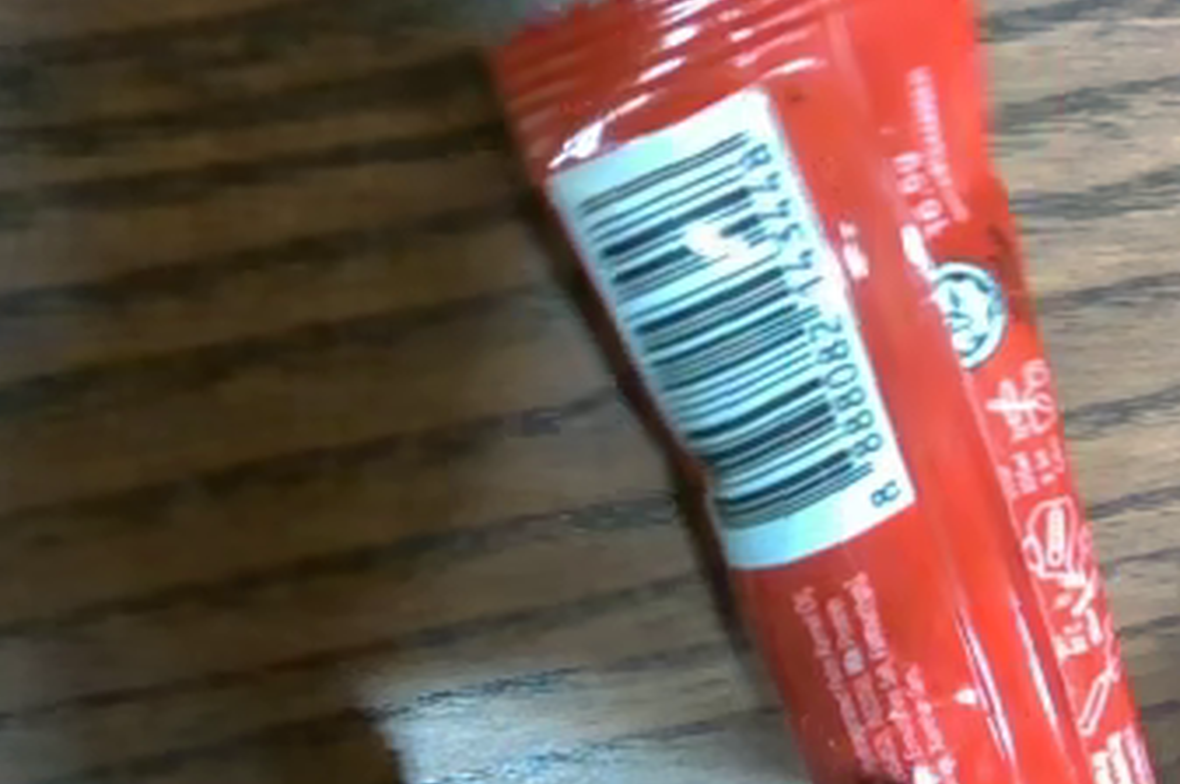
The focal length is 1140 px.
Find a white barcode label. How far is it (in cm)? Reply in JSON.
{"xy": [691, 218], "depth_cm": 8.0}
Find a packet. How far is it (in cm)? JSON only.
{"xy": [744, 99], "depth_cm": 7.8}
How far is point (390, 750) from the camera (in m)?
0.094
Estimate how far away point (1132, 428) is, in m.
0.101
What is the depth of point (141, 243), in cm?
7.7
